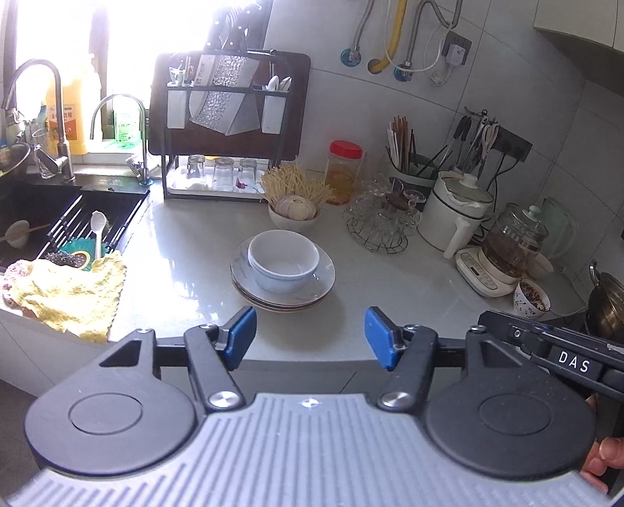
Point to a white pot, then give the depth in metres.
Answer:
(454,218), 0.716 metres

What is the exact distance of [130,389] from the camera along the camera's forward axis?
2.11 inches

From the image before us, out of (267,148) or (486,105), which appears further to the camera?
(486,105)

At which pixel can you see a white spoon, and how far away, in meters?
(96,230), 0.624 meters

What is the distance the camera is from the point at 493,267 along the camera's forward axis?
2.220 feet

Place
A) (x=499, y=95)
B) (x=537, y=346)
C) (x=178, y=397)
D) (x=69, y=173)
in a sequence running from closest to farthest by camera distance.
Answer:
(x=178, y=397)
(x=537, y=346)
(x=69, y=173)
(x=499, y=95)

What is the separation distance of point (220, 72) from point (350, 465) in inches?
26.75

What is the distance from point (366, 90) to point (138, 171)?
2.300 feet

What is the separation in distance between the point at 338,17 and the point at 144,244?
0.741 meters

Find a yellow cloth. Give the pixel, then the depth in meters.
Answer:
[70, 296], 0.391 meters

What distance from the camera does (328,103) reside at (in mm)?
761

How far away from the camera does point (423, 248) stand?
0.779 meters

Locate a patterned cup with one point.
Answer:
[531,298]

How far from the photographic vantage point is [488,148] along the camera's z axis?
761 millimetres

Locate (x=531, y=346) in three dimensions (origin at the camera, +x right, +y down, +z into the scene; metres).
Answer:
(0.131, 0.061, 0.130)

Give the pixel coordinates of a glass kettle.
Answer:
(507, 250)

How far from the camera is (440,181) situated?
737 millimetres

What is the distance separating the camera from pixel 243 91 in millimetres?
572

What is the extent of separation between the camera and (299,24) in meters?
0.611

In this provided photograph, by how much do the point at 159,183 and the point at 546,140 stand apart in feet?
4.788

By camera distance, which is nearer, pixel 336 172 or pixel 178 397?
pixel 178 397

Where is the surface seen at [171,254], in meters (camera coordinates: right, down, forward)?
(-0.289, 0.019, 0.552)
